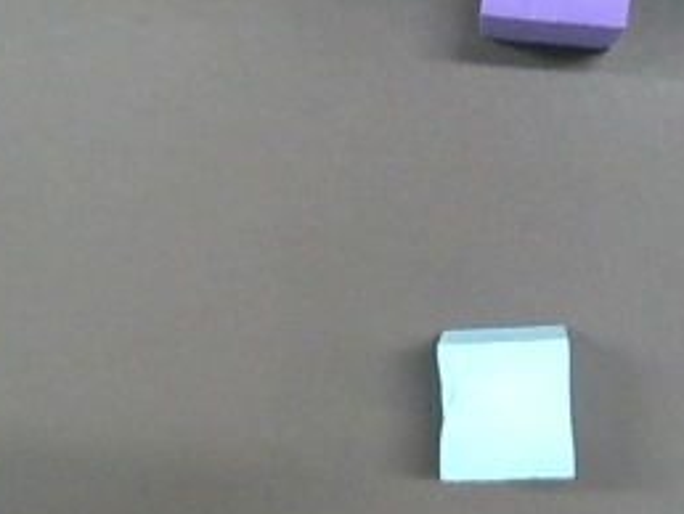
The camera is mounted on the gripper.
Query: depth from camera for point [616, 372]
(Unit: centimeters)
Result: I'd say 49.9 cm.
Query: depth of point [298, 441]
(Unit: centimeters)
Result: About 52.4 cm.
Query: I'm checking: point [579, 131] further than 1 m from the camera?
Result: no
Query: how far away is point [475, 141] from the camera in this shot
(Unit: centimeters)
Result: Looks like 50.4 cm.
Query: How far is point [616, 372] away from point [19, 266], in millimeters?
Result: ~311 mm
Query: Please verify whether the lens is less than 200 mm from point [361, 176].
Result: no
